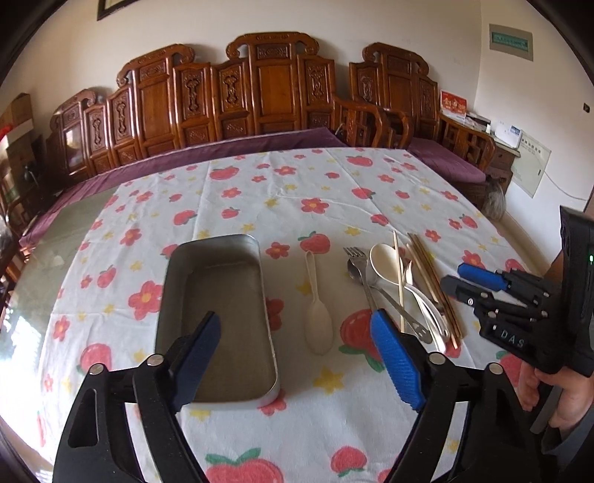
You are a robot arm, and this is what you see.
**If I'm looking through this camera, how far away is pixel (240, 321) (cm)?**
26.7

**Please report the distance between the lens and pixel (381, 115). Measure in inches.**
27.7

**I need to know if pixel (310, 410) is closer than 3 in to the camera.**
no

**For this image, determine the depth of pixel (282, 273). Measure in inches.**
12.8

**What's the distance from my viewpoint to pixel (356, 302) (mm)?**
288

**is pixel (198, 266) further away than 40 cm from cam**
no

